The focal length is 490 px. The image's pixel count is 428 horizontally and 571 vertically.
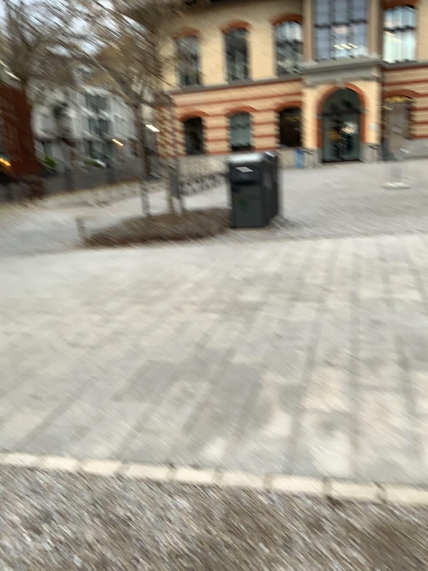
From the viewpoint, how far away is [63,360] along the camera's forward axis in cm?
400

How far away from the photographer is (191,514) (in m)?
2.10

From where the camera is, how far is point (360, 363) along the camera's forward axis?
3372 millimetres

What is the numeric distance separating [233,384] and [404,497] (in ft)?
4.59

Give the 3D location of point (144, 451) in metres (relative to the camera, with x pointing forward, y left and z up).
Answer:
(2.58, 0.36, -0.87)

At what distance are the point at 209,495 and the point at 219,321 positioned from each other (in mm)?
2363

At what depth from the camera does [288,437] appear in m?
2.57

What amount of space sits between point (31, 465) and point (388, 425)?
1.87 meters

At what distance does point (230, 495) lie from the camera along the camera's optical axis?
2203 millimetres

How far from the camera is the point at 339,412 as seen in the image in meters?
2.77

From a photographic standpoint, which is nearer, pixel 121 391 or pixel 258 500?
pixel 258 500

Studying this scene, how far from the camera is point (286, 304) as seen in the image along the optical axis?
4.63 m

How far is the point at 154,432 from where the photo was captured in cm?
274

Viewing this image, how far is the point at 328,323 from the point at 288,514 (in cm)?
224

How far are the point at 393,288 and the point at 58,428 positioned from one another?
3.24 meters

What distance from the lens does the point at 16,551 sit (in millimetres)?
1992

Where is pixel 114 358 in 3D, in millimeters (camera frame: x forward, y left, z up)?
(3980, 802, -589)

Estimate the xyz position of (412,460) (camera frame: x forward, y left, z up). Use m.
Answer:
(2.28, -0.91, -0.81)

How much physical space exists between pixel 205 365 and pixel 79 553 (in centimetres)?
180
